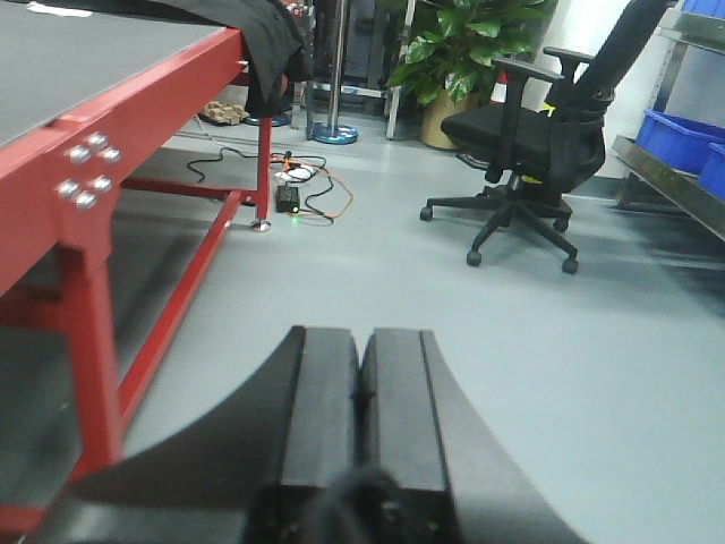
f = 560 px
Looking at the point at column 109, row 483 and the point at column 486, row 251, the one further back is the point at column 486, row 251.
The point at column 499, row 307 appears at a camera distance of 6.0 ft.
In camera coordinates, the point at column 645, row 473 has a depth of 4.1 ft.
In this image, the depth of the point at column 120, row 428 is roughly 2.6 ft.
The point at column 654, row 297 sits 6.7 ft from the camera.
